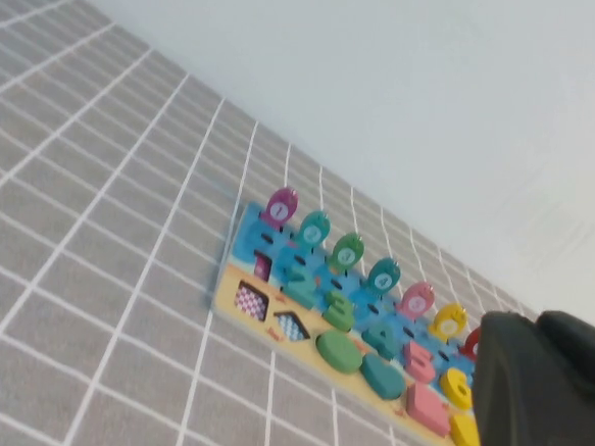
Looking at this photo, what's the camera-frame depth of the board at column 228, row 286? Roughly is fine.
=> 42 centimeters
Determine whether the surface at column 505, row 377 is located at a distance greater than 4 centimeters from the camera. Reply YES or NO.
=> YES
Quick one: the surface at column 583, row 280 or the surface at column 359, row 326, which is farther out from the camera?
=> the surface at column 583, row 280
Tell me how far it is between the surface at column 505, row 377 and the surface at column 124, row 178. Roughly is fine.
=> 40 centimeters
